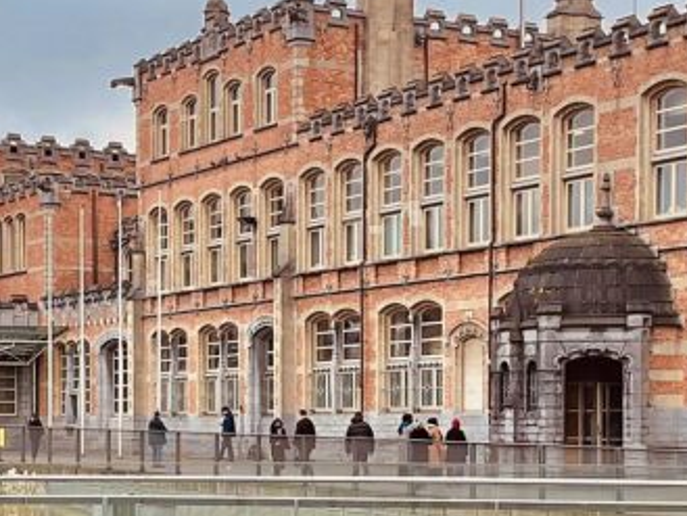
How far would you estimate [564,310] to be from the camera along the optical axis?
35660mm

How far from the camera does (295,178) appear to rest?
48909 millimetres

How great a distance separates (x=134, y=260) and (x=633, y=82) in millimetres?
25860

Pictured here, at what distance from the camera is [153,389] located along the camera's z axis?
5701 cm

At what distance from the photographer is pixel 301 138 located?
4842 centimetres

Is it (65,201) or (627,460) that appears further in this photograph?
(65,201)

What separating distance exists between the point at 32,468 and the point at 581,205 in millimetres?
14216

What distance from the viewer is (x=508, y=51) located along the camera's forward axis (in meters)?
52.5

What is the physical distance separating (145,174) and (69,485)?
4276 cm

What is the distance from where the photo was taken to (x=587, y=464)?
27.6m

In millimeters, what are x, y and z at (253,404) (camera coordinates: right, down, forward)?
(-2836, 4580, 51061)

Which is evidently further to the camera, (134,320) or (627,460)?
(134,320)

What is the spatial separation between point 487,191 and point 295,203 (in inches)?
354

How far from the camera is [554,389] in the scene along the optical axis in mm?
35916

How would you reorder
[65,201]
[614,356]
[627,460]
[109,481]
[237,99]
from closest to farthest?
[109,481] < [627,460] < [614,356] < [237,99] < [65,201]

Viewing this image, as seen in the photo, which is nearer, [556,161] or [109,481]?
[109,481]

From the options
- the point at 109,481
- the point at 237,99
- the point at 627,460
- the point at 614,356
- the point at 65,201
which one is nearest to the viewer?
the point at 109,481

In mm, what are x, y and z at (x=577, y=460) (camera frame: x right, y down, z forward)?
(4235, 3676, 29911)

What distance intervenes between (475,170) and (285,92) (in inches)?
367

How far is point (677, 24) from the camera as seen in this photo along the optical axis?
35.7 m

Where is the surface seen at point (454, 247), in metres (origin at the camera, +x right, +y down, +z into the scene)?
(2.85, -0.28, 42.29)

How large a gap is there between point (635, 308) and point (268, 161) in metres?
17.8

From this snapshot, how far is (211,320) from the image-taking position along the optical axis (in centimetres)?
5343
